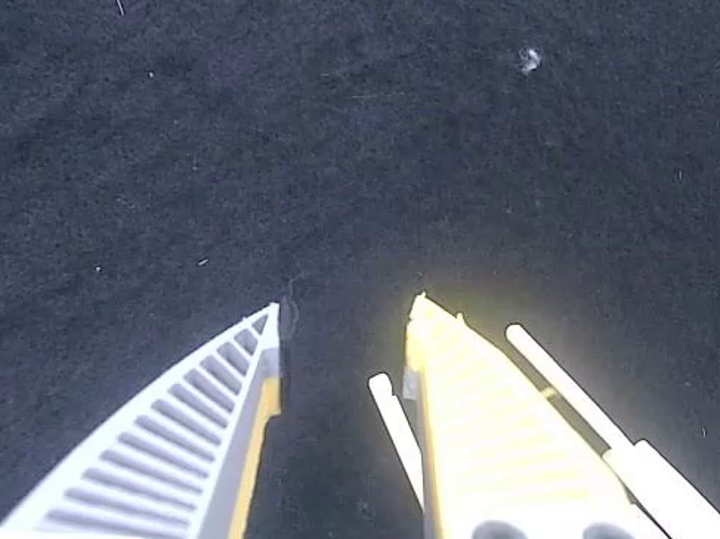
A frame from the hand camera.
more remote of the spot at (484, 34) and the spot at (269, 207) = the spot at (484, 34)
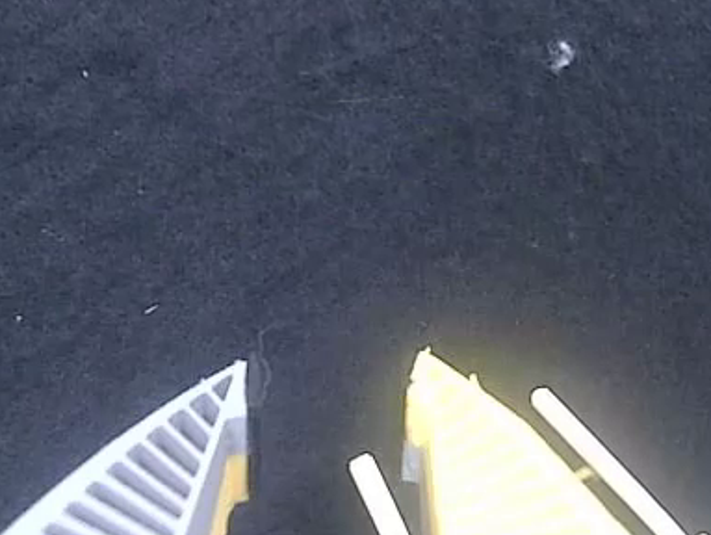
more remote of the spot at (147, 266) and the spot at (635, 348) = the spot at (635, 348)
